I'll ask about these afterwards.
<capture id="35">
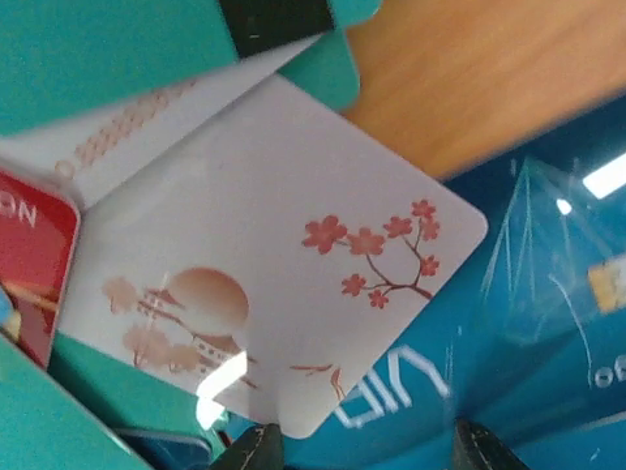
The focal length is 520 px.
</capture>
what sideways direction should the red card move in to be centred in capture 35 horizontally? Right
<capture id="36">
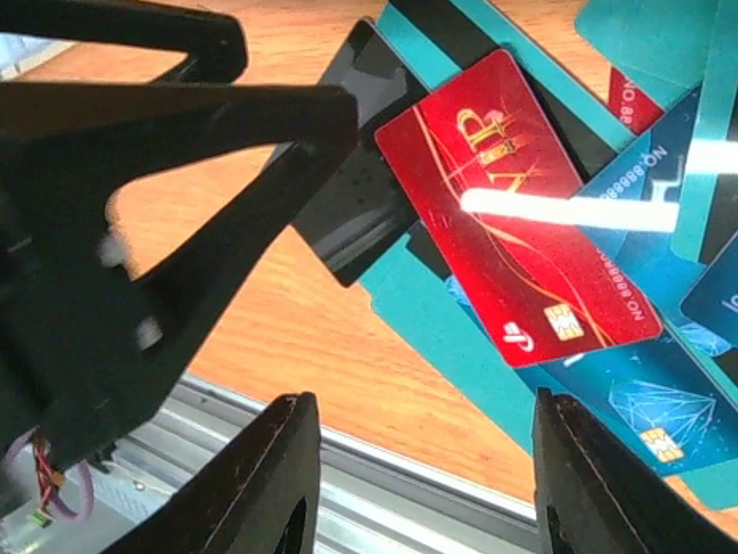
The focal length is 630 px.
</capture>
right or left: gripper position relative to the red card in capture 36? Left
